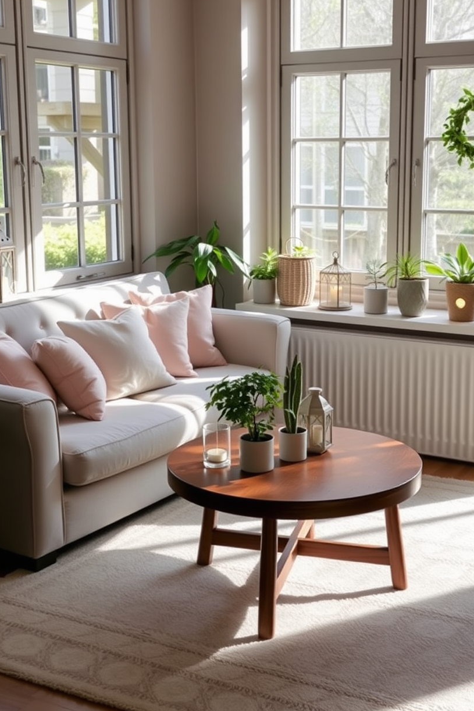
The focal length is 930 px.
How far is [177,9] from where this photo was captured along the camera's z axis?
5009 millimetres

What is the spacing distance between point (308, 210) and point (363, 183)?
0.38 m

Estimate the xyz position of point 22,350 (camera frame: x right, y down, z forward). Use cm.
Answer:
(-85, -2, 374)

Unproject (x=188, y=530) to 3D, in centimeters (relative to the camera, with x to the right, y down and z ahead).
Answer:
(-19, 70, 377)

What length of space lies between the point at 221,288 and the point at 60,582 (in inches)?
94.3

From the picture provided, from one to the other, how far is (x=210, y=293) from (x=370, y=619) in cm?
213

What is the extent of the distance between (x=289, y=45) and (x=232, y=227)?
3.44 ft

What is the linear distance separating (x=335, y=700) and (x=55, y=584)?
1156 millimetres

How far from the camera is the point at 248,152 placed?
5126 millimetres

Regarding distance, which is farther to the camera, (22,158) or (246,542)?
(22,158)

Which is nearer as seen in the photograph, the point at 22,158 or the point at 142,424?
the point at 142,424

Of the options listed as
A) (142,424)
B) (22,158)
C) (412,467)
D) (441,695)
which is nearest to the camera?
(441,695)

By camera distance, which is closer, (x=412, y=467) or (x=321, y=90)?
(x=412, y=467)

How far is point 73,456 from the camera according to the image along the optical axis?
338 cm

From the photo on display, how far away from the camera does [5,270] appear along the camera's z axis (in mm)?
4231

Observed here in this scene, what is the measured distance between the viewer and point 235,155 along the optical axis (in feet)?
16.8

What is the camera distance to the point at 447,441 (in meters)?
4.59

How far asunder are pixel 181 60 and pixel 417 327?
6.49 ft

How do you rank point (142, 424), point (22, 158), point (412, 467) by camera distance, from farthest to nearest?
point (22, 158) > point (142, 424) > point (412, 467)

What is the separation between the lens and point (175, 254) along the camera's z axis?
5258mm

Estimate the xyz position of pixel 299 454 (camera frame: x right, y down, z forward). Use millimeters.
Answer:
(213, 336, 3167)

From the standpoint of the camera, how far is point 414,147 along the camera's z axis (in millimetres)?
4816

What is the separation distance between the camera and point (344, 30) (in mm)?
4920
